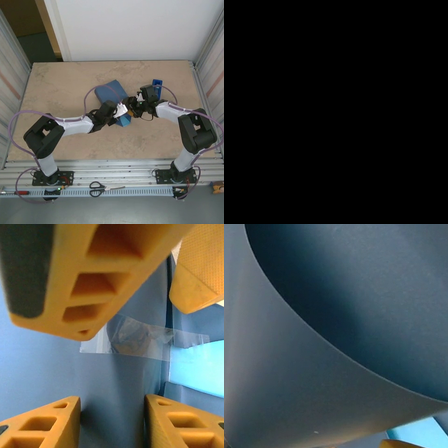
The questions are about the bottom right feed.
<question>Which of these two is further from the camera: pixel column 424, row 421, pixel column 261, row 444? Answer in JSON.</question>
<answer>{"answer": "pixel column 424, row 421"}</answer>
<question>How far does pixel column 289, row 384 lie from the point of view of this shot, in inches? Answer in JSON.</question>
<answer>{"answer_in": 3.7}</answer>
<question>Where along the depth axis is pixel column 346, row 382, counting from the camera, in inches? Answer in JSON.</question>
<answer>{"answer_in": 3.5}</answer>
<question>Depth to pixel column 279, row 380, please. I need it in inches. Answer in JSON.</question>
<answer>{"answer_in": 3.7}</answer>
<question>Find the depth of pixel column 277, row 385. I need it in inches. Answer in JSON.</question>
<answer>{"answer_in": 3.8}</answer>
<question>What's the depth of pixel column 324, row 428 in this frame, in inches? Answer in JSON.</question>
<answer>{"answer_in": 4.0}</answer>
